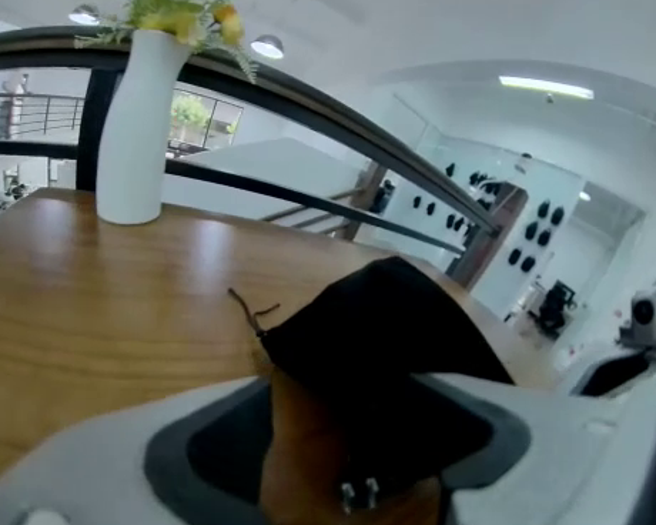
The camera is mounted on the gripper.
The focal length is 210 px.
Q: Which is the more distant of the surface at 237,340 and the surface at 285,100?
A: The surface at 285,100.
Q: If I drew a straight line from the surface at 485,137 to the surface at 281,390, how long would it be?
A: 4.699 meters.
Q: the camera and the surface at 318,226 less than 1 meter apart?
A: Nope.
